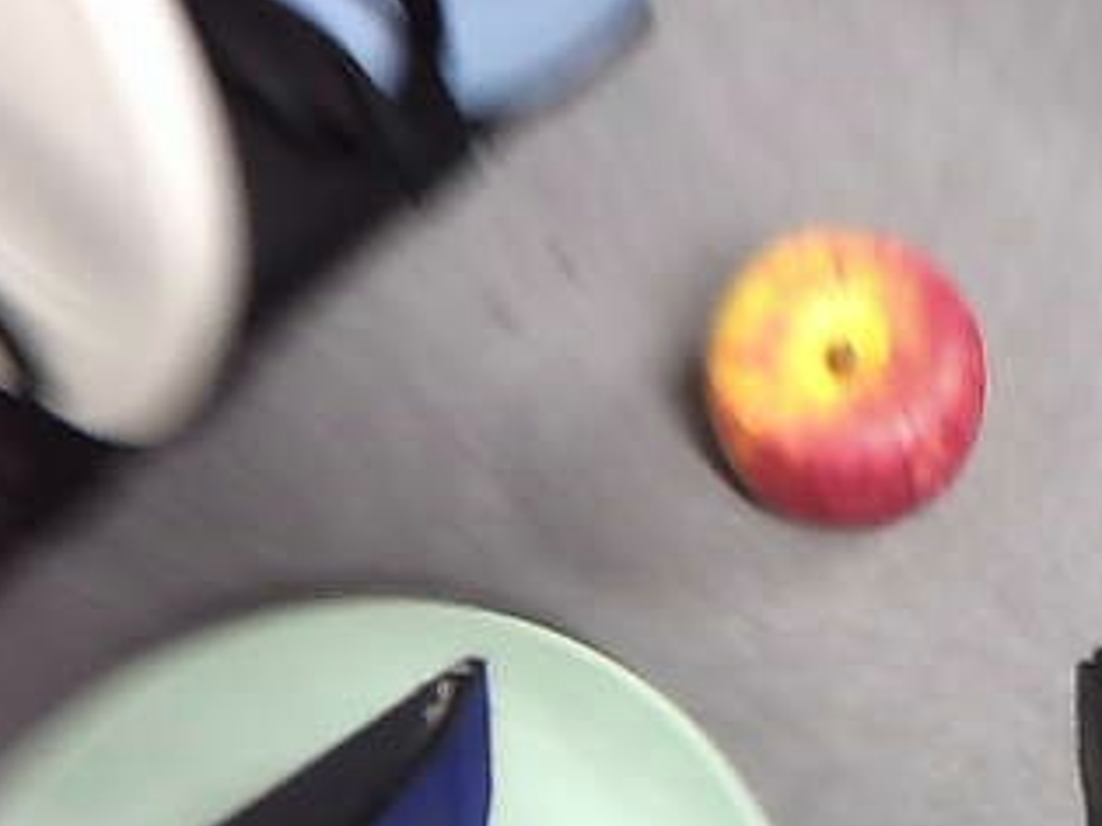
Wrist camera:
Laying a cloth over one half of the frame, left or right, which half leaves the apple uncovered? Left
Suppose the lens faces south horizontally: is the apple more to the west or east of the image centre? West
